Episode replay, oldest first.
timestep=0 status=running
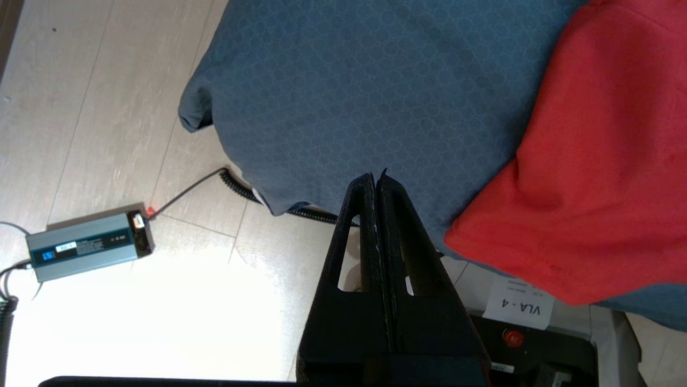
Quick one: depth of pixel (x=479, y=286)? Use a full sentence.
The depth of pixel (x=479, y=286) is 54.6cm.
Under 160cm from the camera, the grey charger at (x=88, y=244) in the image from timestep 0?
yes
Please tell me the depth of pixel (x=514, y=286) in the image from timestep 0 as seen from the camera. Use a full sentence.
The camera sees pixel (x=514, y=286) in the image from timestep 0 at a depth of 53.6cm.
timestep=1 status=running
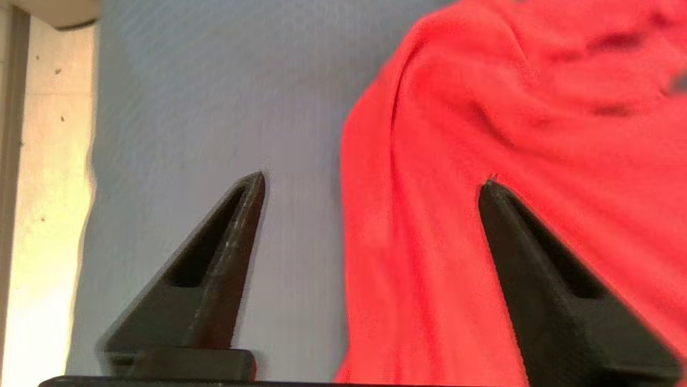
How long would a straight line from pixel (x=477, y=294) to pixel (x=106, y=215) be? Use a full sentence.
The distance of pixel (x=477, y=294) from pixel (x=106, y=215) is about 24.3cm.
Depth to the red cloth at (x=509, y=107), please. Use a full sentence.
Along the camera's viewing axis, the red cloth at (x=509, y=107) is 19.9cm out.
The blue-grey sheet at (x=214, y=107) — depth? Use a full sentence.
The distance between the lens and the blue-grey sheet at (x=214, y=107) is 22.0cm.
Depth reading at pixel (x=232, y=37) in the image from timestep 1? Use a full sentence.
The camera is separated from pixel (x=232, y=37) in the image from timestep 1 by 21.6cm.
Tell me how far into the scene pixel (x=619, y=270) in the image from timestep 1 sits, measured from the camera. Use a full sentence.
Pixel (x=619, y=270) in the image from timestep 1 is at a depth of 20.3cm.
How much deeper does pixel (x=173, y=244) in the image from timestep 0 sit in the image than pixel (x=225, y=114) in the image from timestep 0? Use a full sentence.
The camera's distance to pixel (x=173, y=244) in the image from timestep 0 is greater than its distance to pixel (x=225, y=114) in the image from timestep 0 by 54.4cm.
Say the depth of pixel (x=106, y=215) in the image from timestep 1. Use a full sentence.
Seen from the camera, pixel (x=106, y=215) in the image from timestep 1 lies at a depth of 22.9cm.
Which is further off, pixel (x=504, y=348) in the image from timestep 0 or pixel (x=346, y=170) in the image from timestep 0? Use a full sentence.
Between pixel (x=504, y=348) in the image from timestep 0 and pixel (x=346, y=170) in the image from timestep 0, the one lying at greater depth is pixel (x=504, y=348) in the image from timestep 0.
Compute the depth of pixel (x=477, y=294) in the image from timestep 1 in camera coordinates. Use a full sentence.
Pixel (x=477, y=294) in the image from timestep 1 appears at a camera distance of 20.8cm.
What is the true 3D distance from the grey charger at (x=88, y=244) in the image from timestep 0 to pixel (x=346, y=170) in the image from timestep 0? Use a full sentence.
In the real scene, the grey charger at (x=88, y=244) in the image from timestep 0 and pixel (x=346, y=170) in the image from timestep 0 are separated by 75.4cm, point to point.
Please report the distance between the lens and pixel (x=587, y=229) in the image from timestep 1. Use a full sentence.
The z-distance from the camera to pixel (x=587, y=229) in the image from timestep 1 is 20.3cm.
